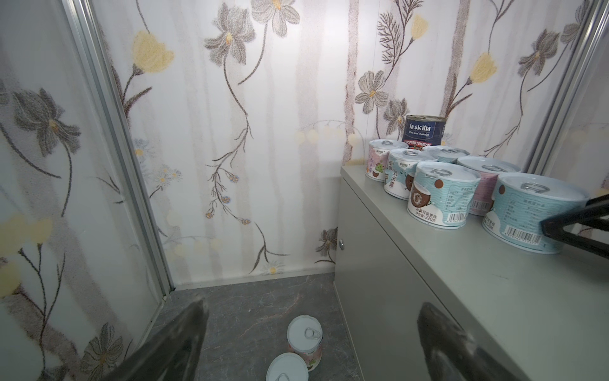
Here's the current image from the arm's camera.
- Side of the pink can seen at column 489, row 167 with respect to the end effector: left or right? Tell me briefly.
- The pink can seen at column 489, row 167? right.
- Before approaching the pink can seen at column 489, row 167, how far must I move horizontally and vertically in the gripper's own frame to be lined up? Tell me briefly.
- Move 0.257 meters right and 0.023 meters down.
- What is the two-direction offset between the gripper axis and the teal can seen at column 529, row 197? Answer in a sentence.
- It's 0.235 meters right and 0.022 meters down in the gripper's frame.
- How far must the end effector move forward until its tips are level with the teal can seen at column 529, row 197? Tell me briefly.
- 0.134 meters forward.
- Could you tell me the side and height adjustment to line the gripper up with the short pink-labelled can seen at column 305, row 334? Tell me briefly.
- You'd go 0.009 meters left and 0.367 meters down.
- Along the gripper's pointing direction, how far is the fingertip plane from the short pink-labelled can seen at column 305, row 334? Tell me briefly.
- It's 0.208 meters.
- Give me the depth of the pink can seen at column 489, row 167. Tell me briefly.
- It's 0.303 meters away.
